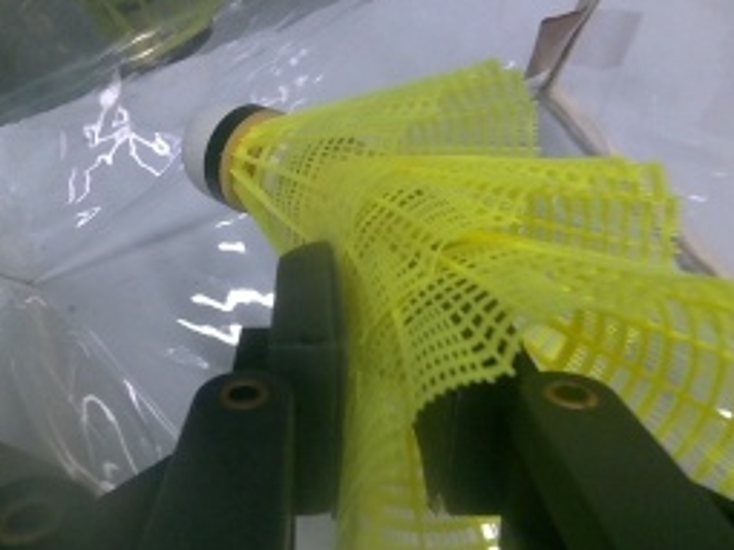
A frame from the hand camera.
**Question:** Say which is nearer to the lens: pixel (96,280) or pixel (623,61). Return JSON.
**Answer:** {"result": "pixel (96,280)"}

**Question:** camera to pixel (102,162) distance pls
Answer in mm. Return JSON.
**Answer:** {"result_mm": 259}

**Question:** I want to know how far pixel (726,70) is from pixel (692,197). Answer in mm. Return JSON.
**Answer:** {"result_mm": 77}

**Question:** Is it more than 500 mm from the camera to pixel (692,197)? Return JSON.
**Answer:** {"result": false}

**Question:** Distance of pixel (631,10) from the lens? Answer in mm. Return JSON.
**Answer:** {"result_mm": 314}

